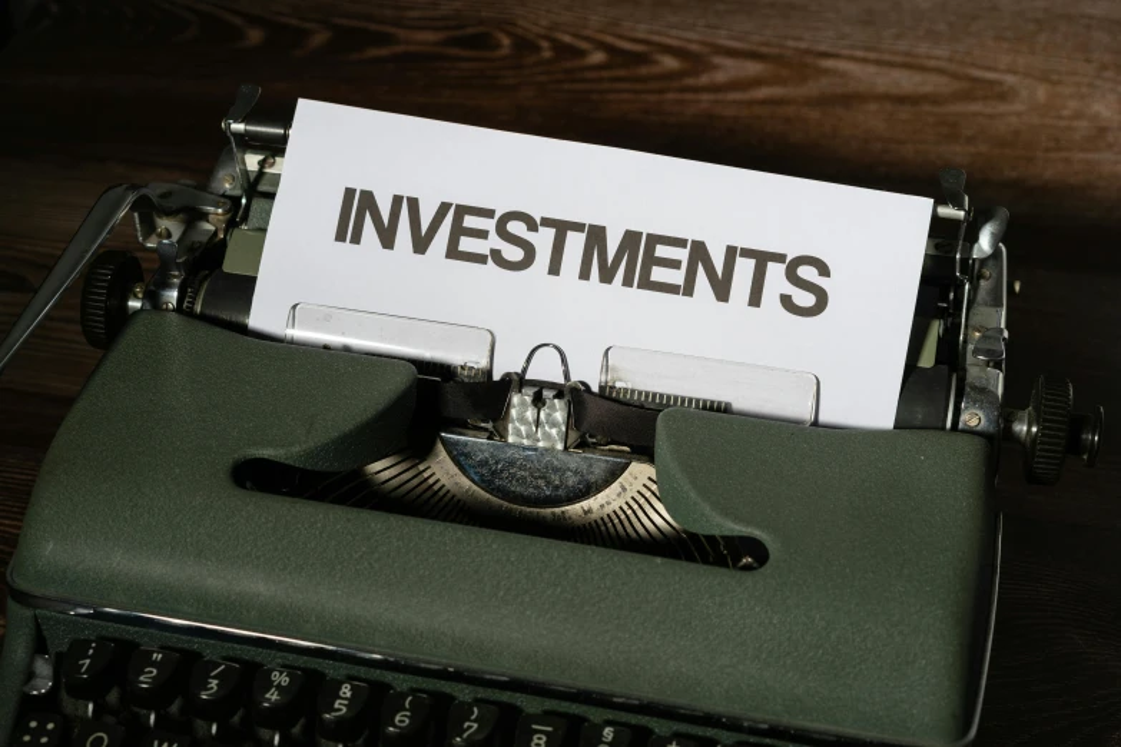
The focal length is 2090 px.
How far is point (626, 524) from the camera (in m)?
0.697
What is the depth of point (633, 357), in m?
0.688
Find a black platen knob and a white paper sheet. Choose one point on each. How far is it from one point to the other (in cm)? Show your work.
Black platen knob: pixel (1048, 430), depth: about 67.2 cm
White paper sheet: pixel (600, 221), depth: about 68.7 cm
Offset in the image plane: about 16.0 cm
Depth offset = 68.7 - 67.2 = 1.5 cm
Distance = sqrt(offset in the image plane^2 + depth offset^2) = sqrt(16.0^2 + 1.5^2) = 16.1 cm
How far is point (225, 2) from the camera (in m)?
0.880
